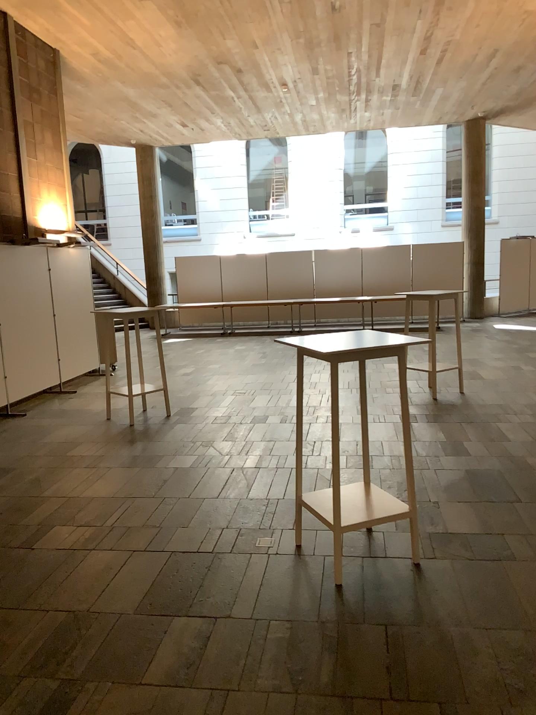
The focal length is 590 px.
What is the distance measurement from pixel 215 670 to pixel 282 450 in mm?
2688

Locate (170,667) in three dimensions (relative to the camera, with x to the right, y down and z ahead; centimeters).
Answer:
(-38, 127, 237)

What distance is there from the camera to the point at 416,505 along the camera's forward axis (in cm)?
376

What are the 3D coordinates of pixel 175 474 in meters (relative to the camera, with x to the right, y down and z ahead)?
(-0.69, 0.96, 4.54)

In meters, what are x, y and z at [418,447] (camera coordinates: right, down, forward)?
(1.26, 0.81, 4.93)

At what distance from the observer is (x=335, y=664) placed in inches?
92.1

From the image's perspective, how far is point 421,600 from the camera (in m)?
2.75

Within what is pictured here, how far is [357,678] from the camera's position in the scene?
226 centimetres

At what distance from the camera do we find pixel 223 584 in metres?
2.98

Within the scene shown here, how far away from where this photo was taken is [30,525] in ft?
12.2

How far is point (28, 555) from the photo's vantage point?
333cm

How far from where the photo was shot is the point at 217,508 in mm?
3902

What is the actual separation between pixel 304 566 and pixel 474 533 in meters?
1.02

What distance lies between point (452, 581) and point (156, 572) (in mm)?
1498

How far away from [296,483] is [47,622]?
1.38 m

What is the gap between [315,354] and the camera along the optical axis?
2.93 metres
